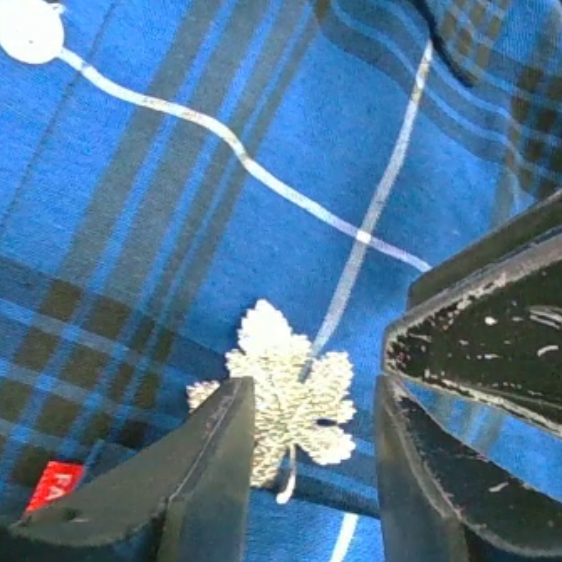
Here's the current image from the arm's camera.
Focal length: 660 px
**how far left-right is the brooch near <289, 393> relative to the hand**
Left 0.5 centimeters

